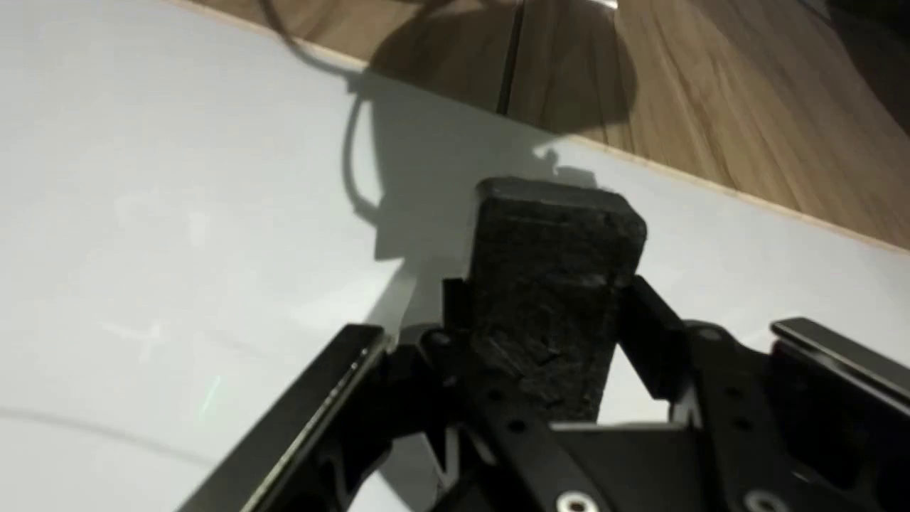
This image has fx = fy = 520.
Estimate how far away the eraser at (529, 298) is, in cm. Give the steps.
True size ≈ 4.4 cm
Opposite edges: (469, 289), (617, 312)
Size in pixels = √((617 − 469)² + (312 − 289)²) = 150 px
Distance from the camera = focal length × true size / size in pixels = 520 × 4.4 / 150 = 15.3 cm
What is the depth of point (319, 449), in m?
0.089
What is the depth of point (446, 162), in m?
0.437
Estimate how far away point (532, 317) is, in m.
0.154
